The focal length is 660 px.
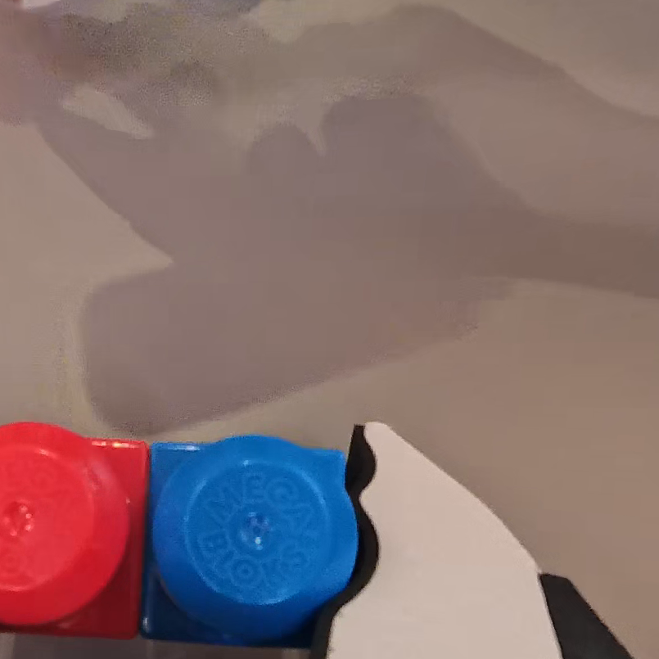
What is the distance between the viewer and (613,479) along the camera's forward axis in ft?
0.651

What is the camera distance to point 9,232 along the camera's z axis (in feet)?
0.641

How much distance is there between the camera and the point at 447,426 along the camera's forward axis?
0.641ft

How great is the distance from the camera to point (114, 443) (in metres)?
0.099
